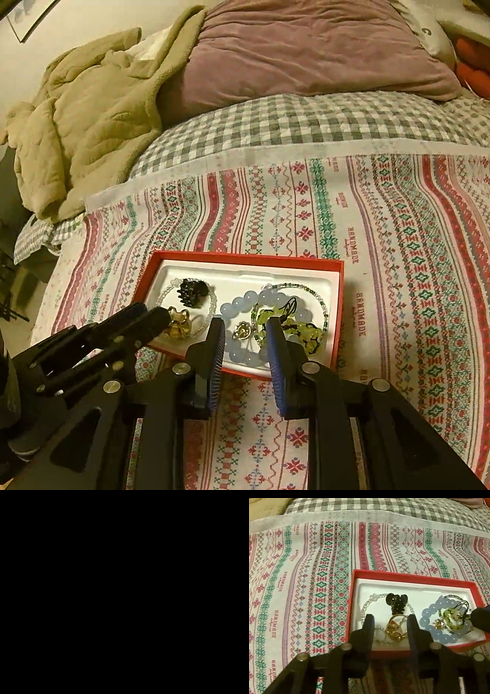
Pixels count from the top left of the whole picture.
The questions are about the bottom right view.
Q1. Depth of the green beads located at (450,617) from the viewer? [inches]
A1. 6.3 inches

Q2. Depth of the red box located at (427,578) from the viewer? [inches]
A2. 6.8 inches

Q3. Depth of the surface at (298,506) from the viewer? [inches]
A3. 10.9 inches

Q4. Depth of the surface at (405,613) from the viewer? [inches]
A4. 6.5 inches

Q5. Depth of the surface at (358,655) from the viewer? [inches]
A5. 3.1 inches

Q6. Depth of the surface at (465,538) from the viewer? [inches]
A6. 11.7 inches

